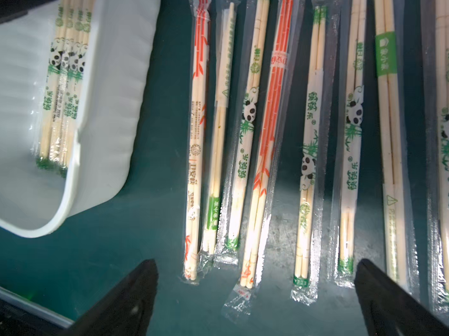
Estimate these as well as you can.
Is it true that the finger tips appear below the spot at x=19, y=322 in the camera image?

no

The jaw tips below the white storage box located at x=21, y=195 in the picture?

yes

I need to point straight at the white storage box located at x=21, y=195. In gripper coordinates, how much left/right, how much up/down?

left: 21.3 cm; down: 3.1 cm

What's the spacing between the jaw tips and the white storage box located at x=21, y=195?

23.6 cm

